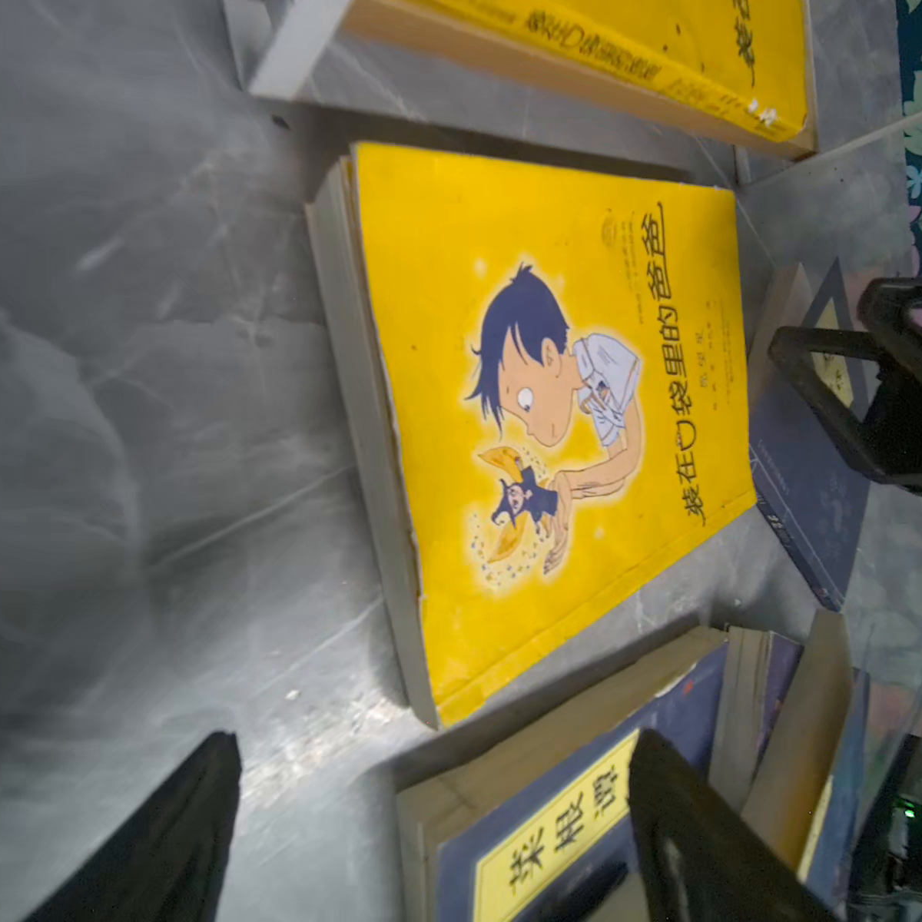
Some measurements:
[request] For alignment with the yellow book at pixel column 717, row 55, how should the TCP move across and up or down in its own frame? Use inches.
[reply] right by 3.8 in, up by 5.0 in
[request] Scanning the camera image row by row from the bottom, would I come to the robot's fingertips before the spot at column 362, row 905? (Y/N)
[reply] N
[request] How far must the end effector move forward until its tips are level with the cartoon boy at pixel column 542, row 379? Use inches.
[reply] 3.7 in
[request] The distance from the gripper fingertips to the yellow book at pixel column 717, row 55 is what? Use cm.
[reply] 22.0 cm
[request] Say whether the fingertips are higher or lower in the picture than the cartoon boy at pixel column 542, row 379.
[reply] lower
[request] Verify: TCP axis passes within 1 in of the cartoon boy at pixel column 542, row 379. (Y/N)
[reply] N
